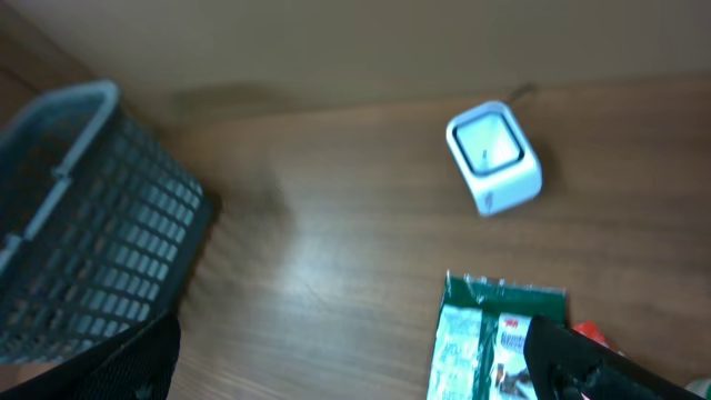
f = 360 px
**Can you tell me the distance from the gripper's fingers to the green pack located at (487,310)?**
roughly 39.4 cm

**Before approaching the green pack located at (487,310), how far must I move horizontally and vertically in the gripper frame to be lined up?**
16.3 cm to the right and 23.4 cm down

